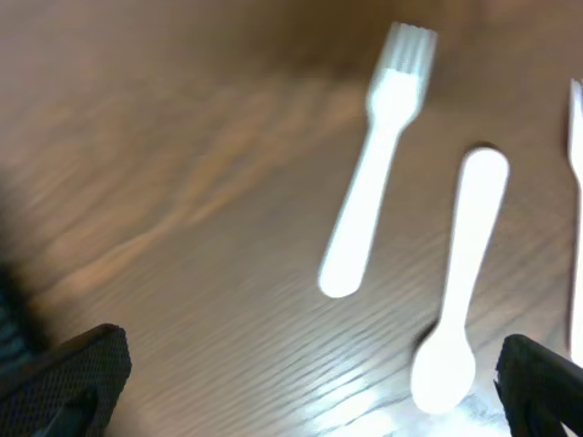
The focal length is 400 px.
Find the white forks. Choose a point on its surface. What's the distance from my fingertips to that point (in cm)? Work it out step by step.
Where the fingertips would meet: at (308, 361), depth ≈ 9.5 cm
White forks: at (374, 158), depth ≈ 23.8 cm
Ahead = object depth - fingertip depth = 23.8 - 9.5 = 14.3 cm
Right of the fingertips ≈ 3.9 cm
Down from the fingertips ≈ -7.0 cm
Distance = sqrt(ahead^2 + right^2 + down^2) = sqrt(14.3^2 + 3.9^2 + (-7.0)^2) = 16.4 cm
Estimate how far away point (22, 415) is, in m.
0.064
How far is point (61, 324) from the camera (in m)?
0.291
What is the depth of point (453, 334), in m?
0.237
